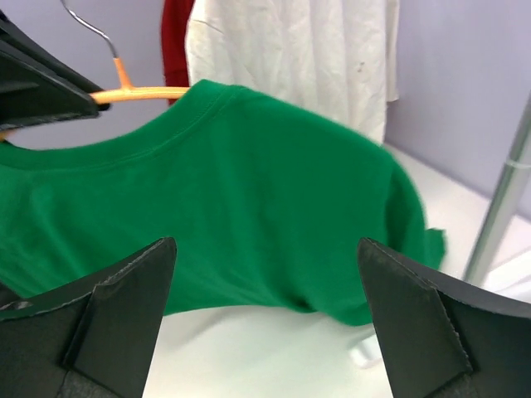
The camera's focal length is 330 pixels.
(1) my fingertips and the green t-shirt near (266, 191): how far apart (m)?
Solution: about 0.110 m
